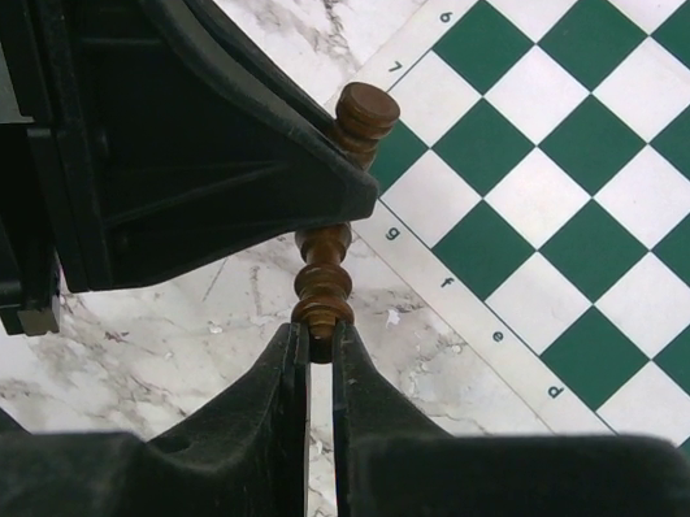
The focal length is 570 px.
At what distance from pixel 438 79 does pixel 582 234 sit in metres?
0.106

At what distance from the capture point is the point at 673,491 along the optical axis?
0.032m

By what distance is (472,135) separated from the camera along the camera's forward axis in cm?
28.8

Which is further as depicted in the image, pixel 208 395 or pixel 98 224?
pixel 208 395

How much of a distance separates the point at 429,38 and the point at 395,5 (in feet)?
0.086

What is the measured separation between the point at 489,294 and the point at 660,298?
3.17 inches

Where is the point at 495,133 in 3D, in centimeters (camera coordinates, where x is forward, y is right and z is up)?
(28.6, 7.6, 6.3)

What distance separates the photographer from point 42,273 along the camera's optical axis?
4.71 inches

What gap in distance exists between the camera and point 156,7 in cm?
9.6

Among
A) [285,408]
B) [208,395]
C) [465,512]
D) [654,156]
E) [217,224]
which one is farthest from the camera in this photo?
[208,395]

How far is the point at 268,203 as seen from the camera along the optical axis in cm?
15.3

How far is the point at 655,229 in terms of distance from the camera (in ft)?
0.890

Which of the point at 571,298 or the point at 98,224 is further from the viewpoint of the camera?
the point at 571,298

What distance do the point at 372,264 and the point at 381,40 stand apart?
0.118 meters

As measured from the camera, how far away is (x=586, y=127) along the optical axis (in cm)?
27.9

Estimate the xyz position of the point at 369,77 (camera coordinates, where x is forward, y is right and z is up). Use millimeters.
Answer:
(297, 13, 95)

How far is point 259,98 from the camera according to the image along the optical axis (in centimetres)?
12.6

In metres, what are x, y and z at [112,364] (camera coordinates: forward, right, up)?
(0.311, -0.129, -0.059)

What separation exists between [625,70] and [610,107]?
20 mm

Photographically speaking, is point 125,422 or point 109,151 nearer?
point 109,151

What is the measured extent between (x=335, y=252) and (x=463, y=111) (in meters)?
0.156

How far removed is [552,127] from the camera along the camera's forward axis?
0.282 metres

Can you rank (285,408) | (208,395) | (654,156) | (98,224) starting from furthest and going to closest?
(208,395) > (654,156) > (98,224) > (285,408)
